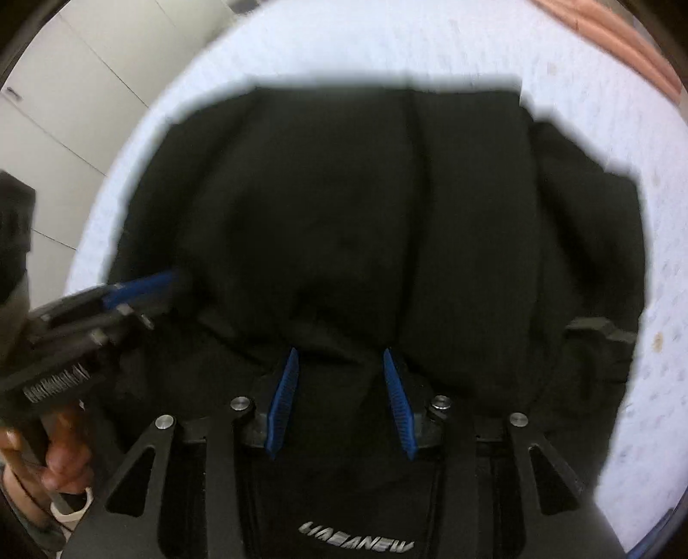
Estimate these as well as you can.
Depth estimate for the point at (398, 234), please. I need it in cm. About 11.2 cm from the camera.
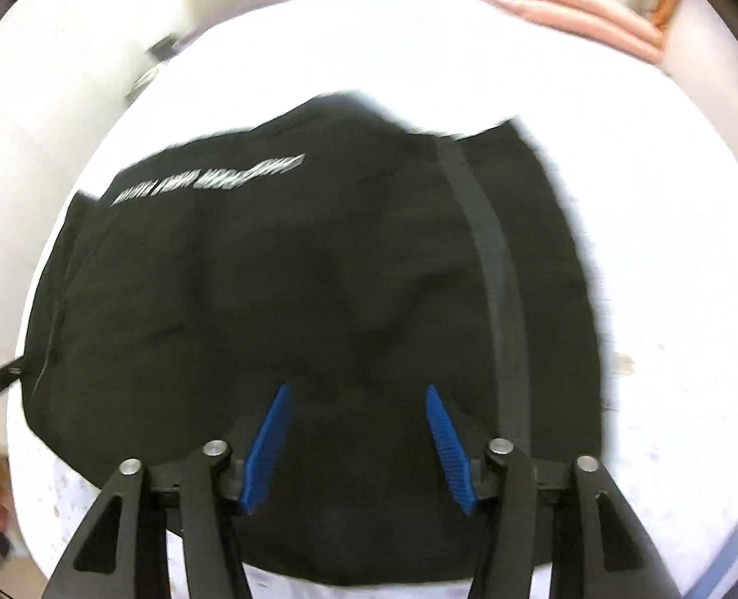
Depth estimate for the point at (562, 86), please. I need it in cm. About 29.7 cm from the camera.
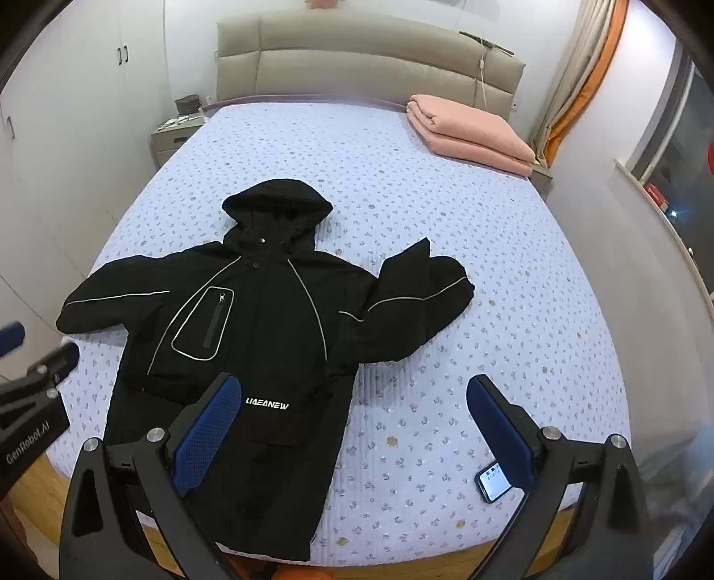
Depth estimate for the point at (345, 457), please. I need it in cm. About 42.8 cm from the camera.
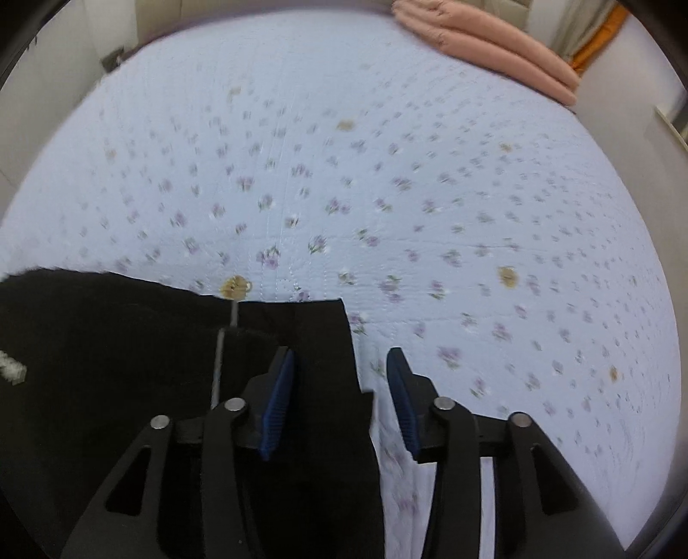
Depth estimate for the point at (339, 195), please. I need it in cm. About 21.4 cm from the camera.
